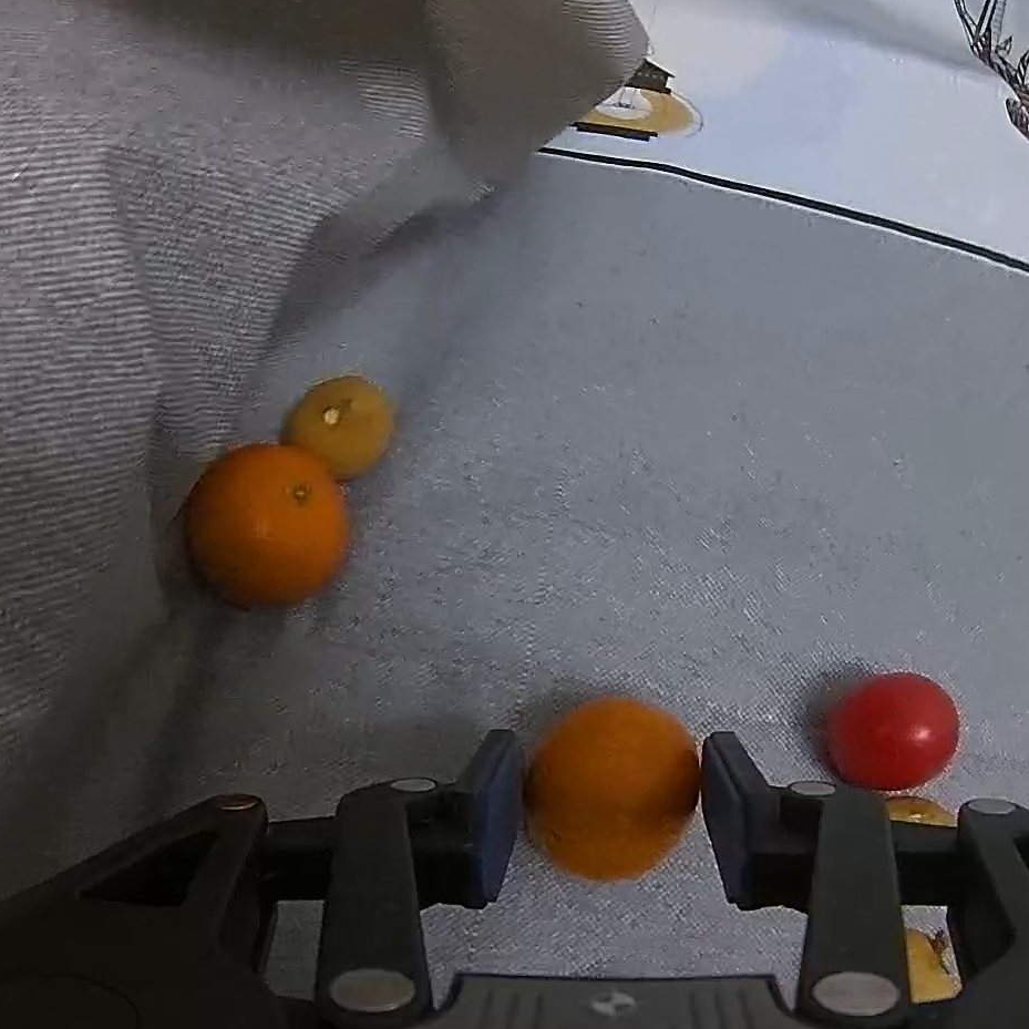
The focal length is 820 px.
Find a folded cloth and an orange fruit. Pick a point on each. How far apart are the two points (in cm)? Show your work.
Folded cloth: at (89, 143), depth ~ 8.5 cm
Orange fruit: at (610, 784), depth ~ 13.9 cm
Gap across the image ~ 12.1 cm
Depth gap = 13.9 - 8.5 = 5.4 cm
Straight-line distance = sqrt(gap across the image**2 + depth gap**2) = sqrt(12.1**2 + 5.4**2) = 13.3 cm
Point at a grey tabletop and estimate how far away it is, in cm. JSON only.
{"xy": [752, 474], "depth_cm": 22.9}
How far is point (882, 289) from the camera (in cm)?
27.8
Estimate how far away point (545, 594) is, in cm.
20.2
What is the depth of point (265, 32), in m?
0.110
